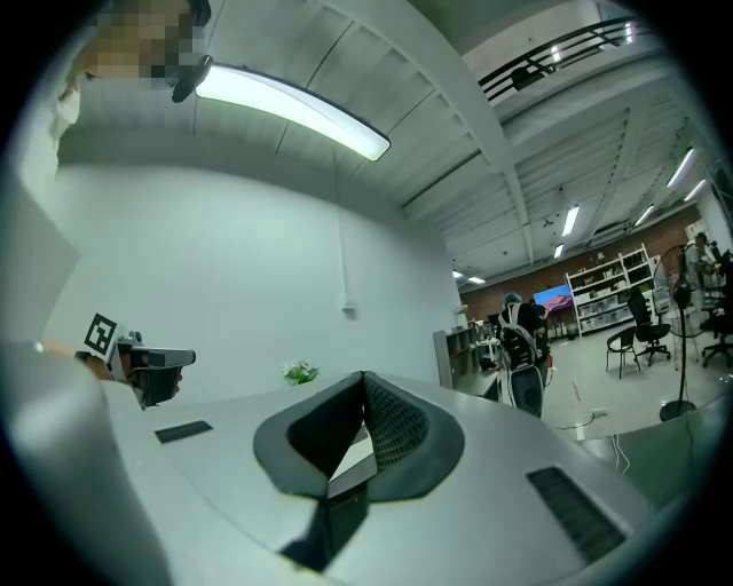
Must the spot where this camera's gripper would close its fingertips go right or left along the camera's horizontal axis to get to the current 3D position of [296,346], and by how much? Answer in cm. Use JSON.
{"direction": "left", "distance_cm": 37.4}

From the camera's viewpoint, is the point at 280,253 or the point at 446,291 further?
the point at 446,291

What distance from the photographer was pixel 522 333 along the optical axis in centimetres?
122.9

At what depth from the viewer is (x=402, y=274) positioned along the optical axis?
5.341ft

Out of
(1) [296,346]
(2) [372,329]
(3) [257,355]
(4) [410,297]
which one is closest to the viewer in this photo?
(3) [257,355]

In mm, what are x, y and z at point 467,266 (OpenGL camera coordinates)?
(2532, 556, -3921)

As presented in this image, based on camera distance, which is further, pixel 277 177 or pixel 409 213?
pixel 409 213

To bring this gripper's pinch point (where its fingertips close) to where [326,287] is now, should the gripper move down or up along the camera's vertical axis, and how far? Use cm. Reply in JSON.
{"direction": "up", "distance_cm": 5.7}

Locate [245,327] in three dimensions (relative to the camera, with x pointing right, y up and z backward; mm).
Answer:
(-598, -197, -748)

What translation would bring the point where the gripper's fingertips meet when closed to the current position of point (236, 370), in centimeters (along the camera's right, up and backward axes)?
(-60.7, -33.6, -55.5)

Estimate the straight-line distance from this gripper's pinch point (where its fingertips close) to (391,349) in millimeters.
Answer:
1265

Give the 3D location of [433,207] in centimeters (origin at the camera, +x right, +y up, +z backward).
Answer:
(76.0, 91.1, -177.3)

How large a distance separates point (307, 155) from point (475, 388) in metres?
2.621

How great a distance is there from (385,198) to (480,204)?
4.563ft

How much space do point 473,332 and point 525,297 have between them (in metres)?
3.023

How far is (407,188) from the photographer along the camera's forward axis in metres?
1.755

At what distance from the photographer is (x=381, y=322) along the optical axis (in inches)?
51.22

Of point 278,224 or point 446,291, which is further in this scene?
point 446,291

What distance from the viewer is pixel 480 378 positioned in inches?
61.98

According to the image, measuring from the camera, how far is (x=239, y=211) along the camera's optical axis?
856mm

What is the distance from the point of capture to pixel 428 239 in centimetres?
222.7

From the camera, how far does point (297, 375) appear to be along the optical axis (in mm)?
703

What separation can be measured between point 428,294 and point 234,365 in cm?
178.4

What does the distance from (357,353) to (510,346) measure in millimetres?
1448

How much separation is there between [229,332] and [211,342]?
101mm

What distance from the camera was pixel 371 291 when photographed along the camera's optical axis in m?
1.325

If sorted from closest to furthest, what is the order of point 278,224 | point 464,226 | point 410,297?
1. point 278,224
2. point 410,297
3. point 464,226
